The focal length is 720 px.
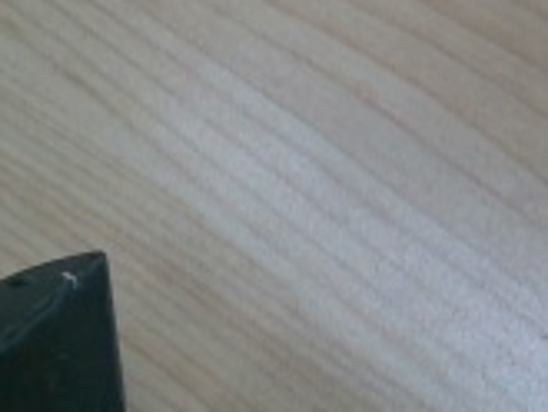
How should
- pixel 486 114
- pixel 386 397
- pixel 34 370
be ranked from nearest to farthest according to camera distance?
pixel 34 370 → pixel 386 397 → pixel 486 114

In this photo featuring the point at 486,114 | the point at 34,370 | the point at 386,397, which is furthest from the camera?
the point at 486,114

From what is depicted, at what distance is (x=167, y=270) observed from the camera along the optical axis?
0.124 metres

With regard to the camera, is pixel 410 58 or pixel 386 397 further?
pixel 410 58

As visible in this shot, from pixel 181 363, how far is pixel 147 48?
2.59 inches

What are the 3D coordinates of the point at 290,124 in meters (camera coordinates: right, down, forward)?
(0.003, -0.015, 0.133)

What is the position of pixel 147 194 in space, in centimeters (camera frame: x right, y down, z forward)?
(-2.1, -0.2, 13.2)

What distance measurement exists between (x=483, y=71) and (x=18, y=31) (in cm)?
9.4

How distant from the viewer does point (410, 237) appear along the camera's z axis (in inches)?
4.61

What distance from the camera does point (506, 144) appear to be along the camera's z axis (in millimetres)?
122

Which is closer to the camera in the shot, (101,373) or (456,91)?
(101,373)

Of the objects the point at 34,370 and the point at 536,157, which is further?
the point at 536,157

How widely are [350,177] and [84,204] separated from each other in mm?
47

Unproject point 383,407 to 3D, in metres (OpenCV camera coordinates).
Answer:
(0.016, 0.030, 0.105)

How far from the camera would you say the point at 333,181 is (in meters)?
0.125

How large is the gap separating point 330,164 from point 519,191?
0.033 metres

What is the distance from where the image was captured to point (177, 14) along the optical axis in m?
0.152

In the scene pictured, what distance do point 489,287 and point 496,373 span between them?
0.014 meters

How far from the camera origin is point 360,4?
0.144 metres

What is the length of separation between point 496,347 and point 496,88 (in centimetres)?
4.9

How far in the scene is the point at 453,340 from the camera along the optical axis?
0.351ft

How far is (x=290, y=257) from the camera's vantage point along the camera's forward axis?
120 mm

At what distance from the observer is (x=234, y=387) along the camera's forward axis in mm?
112
